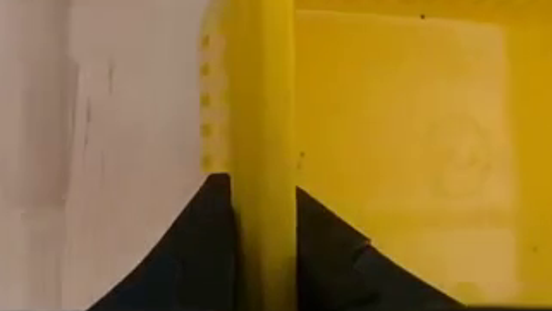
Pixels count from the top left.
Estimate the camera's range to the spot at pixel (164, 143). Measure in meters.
Approximately 0.271 meters.

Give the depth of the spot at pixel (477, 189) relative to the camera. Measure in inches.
Approximately 6.9 inches.

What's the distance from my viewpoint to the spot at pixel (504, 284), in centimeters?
Approximately 18.0 centimeters.

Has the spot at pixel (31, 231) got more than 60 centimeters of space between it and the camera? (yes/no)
No.

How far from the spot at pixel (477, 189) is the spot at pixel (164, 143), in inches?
Approximately 5.9 inches.

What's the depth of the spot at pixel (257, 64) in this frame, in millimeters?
Approximately 83 millimeters.

